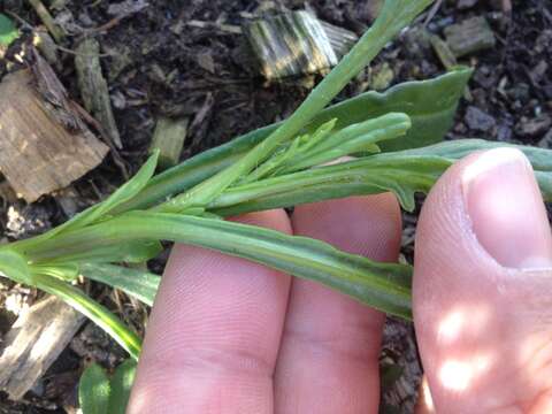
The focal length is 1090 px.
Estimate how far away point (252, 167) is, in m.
0.228
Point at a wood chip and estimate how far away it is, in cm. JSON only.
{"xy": [296, 44], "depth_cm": 27.0}
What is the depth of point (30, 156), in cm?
25.9
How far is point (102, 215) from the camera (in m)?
0.231
